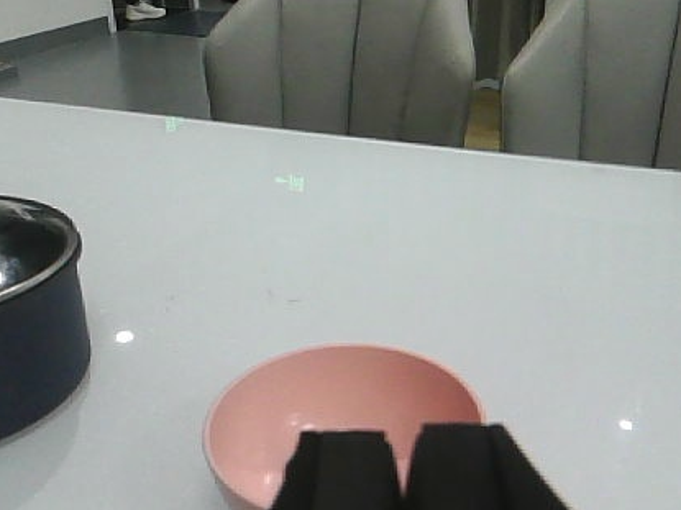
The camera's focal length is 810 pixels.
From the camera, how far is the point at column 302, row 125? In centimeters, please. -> Depth: 148.8 cm.
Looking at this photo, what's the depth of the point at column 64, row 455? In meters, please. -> 0.458 m.
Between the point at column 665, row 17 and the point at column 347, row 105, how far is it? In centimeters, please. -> Around 55.1 cm.
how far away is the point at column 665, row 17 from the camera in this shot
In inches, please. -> 48.6 in.
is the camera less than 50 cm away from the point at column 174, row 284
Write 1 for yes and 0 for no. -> 0
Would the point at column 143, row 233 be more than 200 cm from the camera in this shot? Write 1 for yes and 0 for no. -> 0
